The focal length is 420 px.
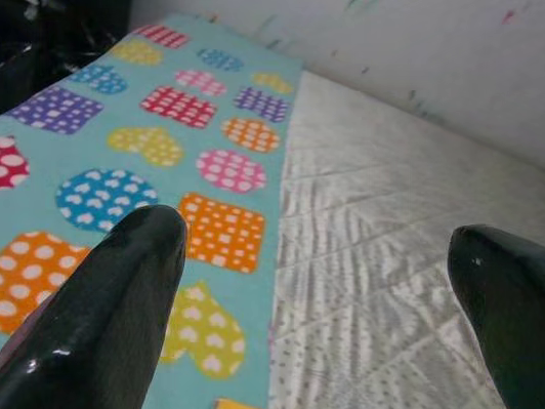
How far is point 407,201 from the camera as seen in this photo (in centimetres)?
90.0

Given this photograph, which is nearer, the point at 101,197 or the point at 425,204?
the point at 101,197

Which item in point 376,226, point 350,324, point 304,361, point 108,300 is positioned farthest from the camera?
point 376,226

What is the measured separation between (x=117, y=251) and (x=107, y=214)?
0.526 metres

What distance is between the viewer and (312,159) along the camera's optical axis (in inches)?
35.18

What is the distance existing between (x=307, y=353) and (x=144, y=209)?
1.479 ft

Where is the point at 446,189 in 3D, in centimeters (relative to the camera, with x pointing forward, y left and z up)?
(102.3, -43.7, 3.9)

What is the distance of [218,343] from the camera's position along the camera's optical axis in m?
0.469

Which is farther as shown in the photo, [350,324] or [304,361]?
[350,324]

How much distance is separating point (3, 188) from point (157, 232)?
1.815 feet

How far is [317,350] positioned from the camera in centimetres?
51.1

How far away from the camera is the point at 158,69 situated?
0.954m

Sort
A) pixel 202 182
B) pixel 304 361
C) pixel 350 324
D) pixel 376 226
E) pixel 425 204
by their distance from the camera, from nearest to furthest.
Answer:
pixel 304 361 < pixel 350 324 < pixel 202 182 < pixel 376 226 < pixel 425 204

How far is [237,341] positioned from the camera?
0.478 meters

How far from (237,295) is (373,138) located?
2.383 ft

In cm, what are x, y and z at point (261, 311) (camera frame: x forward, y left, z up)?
(52.4, 1.3, -13.4)

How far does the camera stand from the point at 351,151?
998 mm

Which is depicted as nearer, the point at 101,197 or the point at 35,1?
the point at 101,197

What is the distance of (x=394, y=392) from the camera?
49.9cm

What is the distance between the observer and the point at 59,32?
3.276 feet

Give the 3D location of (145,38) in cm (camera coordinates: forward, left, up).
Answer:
(105.9, 31.6, 41.7)

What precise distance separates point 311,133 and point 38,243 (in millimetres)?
658

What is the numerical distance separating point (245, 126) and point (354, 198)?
27.9cm
